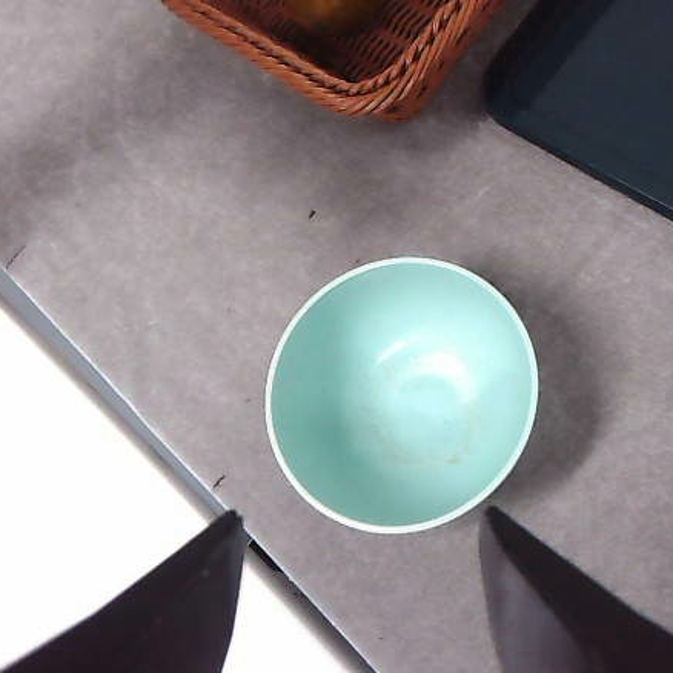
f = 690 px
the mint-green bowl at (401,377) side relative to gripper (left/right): Right.
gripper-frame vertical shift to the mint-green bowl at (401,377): 61 millimetres down.
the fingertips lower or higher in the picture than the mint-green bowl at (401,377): Lower.
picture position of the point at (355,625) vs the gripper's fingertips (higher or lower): Lower.
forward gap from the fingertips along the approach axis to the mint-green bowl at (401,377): 223 millimetres.
